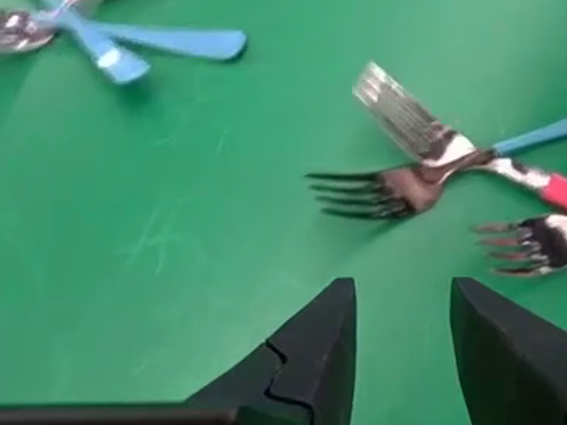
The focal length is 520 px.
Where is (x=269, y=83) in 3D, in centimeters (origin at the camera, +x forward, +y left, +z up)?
(26.9, 0.6, 6.6)

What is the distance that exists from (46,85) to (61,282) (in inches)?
4.36

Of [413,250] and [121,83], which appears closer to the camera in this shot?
[413,250]

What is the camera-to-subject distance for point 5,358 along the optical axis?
0.207 metres

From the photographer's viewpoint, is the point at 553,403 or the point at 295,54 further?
the point at 295,54

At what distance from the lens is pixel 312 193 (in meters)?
0.235

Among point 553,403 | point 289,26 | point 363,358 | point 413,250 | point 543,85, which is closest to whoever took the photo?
point 553,403

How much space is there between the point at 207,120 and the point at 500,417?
21.1cm

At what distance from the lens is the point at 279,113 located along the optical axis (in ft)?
0.850

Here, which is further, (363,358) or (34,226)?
(34,226)

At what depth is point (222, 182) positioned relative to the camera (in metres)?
0.241

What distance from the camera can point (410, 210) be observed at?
0.226 meters

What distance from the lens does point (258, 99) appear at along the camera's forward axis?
26.4 centimetres

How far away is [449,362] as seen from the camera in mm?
192

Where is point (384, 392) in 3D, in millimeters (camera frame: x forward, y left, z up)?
(189, -38, -67)

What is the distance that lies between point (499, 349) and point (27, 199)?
221 millimetres

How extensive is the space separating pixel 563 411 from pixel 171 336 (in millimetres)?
170

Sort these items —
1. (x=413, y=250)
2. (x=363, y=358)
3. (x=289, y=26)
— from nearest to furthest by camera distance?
1. (x=363, y=358)
2. (x=413, y=250)
3. (x=289, y=26)

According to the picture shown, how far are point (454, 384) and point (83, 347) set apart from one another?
14.1 cm

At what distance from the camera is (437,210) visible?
8.89 inches

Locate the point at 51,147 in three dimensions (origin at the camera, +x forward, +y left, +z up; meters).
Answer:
(0.256, 0.106, 0.030)

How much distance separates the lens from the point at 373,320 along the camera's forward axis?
0.666 feet

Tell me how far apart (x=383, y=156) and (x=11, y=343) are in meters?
0.170
